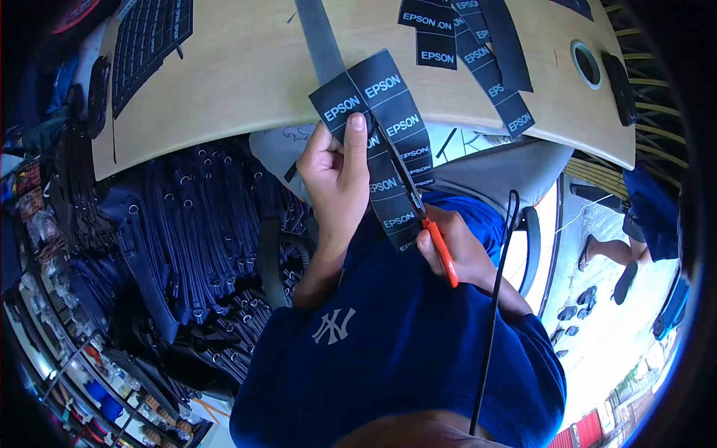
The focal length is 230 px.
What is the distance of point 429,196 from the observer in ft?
1.416

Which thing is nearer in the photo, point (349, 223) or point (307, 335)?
point (349, 223)

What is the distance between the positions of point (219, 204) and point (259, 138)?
23.6 centimetres

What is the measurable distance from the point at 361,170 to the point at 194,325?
61.3 cm

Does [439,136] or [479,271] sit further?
[439,136]

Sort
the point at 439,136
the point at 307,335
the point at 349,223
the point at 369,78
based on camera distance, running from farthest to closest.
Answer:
1. the point at 439,136
2. the point at 307,335
3. the point at 349,223
4. the point at 369,78

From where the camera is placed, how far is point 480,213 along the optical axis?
1.309 ft

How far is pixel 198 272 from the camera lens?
49.3cm

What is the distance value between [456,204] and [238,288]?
64.2cm

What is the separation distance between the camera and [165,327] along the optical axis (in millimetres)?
408

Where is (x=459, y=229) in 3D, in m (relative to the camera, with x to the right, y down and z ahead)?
(0.125, 0.004, 0.229)

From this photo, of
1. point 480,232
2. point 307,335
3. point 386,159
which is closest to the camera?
point 386,159

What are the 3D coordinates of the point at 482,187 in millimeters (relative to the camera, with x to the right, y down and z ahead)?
(284, -80, 409)

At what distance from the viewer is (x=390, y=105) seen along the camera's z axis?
0.171 metres

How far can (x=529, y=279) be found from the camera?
15.37 inches

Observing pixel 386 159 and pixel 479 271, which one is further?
pixel 479 271

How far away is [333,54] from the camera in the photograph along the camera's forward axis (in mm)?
178

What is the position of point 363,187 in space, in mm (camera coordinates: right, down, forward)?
(16, -34, 198)

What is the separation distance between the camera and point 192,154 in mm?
519

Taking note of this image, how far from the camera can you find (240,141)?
66.9 cm

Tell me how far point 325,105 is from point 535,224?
0.492 meters

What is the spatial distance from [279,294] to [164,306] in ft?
0.978

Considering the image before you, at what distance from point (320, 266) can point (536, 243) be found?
0.465 m
